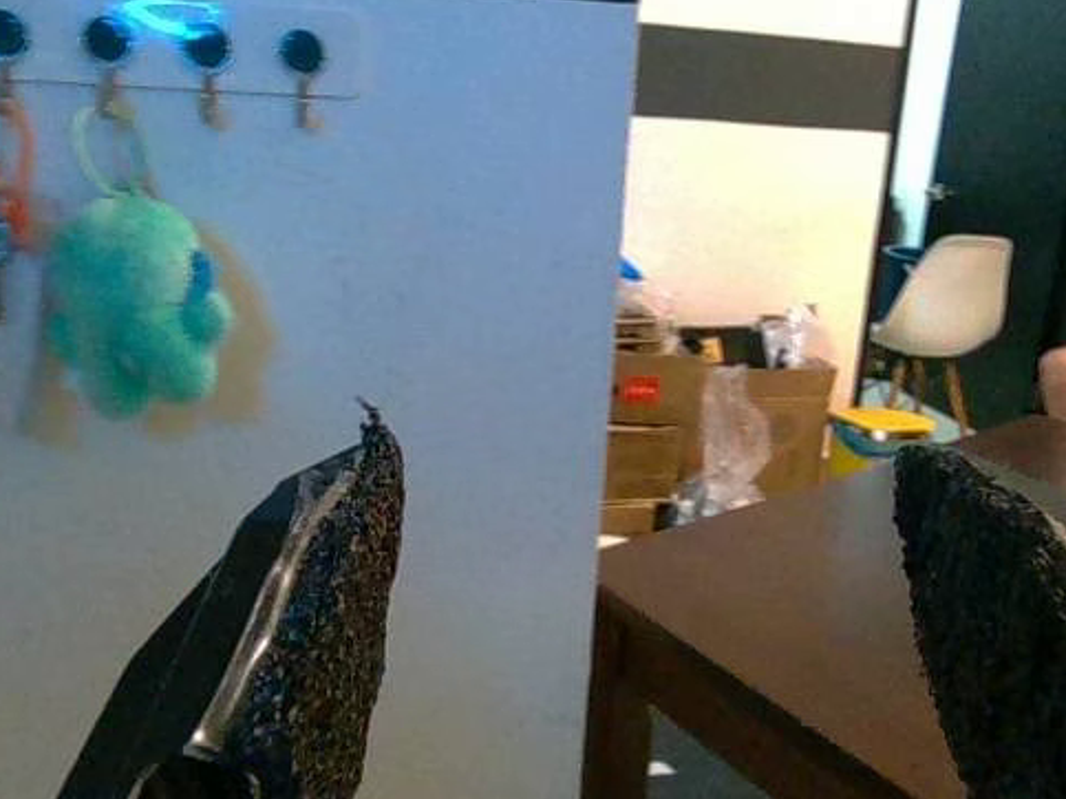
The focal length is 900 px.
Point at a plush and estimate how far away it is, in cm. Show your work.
Position in the image: (137, 325)
Edges: (92, 204), (171, 401)
Apparent size = sqrt((171 - 92)**2 + (401 - 204)**2) = 212 px
Actual size ~ 8.7 cm
Depth = focal length * actual size / apparent size = 900 * 8.7 / 212 = 36.9 cm
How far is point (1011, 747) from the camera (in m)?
0.084
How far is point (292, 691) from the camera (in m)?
0.074
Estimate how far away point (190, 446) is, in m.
0.420
